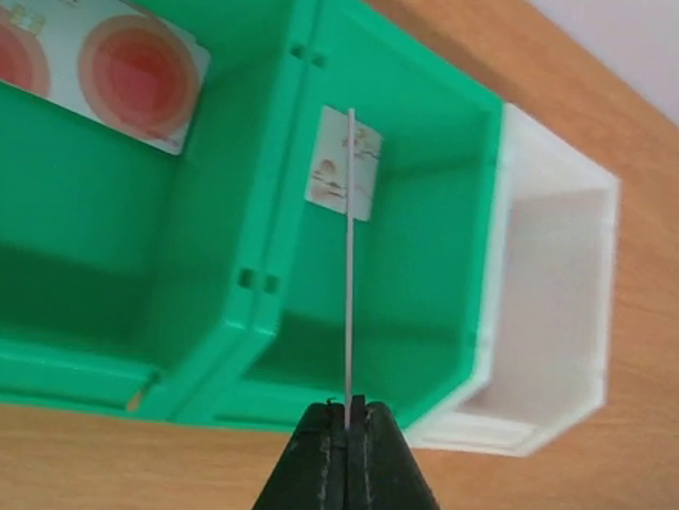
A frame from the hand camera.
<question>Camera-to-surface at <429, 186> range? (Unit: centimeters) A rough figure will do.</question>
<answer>32</answer>
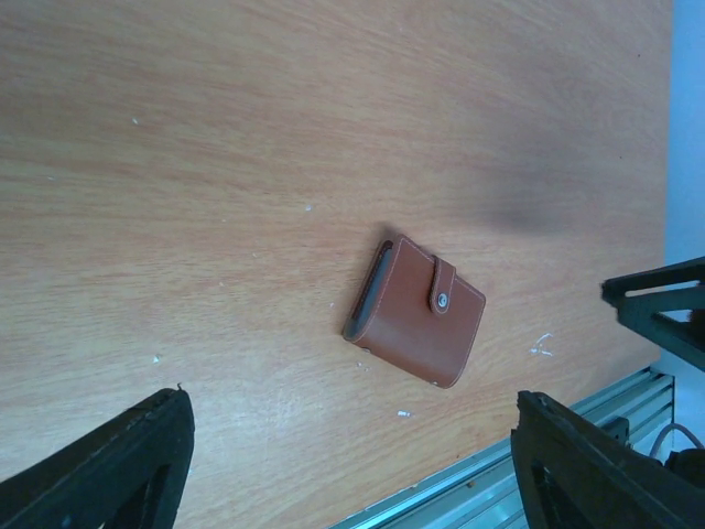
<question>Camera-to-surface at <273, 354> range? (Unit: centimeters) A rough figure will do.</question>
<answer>24</answer>
